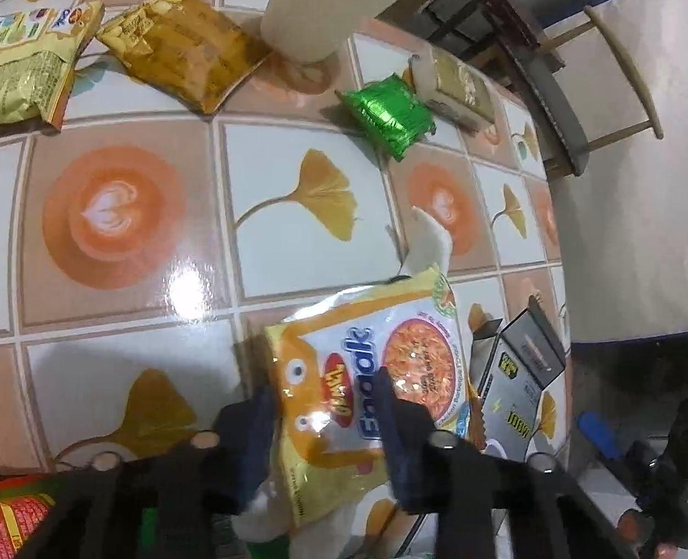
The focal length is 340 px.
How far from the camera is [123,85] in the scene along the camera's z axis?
0.123 metres

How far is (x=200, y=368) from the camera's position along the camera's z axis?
12.5 centimetres

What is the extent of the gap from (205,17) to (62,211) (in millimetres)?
130

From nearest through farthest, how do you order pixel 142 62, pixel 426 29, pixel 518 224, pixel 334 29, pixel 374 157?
pixel 142 62
pixel 334 29
pixel 374 157
pixel 518 224
pixel 426 29

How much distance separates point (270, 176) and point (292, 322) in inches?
3.19

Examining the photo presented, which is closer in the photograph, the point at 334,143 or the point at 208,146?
the point at 208,146

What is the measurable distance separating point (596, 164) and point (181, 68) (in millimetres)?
1476

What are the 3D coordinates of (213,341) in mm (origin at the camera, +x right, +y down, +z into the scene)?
(-54, 25, 130)

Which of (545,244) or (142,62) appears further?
(545,244)

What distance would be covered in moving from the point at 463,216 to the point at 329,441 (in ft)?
0.603

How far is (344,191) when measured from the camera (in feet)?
0.588

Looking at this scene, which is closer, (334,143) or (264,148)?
(264,148)

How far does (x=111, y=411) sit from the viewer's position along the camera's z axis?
10.2 centimetres

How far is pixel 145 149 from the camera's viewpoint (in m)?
0.127

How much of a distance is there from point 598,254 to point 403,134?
133.2cm

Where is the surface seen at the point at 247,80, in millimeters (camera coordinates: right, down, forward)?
(-53, -113, 160)

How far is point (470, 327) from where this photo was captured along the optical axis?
213 mm

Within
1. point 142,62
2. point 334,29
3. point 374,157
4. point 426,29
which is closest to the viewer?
point 142,62

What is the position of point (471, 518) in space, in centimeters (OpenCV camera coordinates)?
(2.6, 4.7, 5.1)

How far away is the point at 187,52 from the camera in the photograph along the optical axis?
13.1cm

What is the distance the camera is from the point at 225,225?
14.2cm

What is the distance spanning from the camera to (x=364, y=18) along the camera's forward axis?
14.8 centimetres

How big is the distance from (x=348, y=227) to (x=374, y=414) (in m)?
0.097
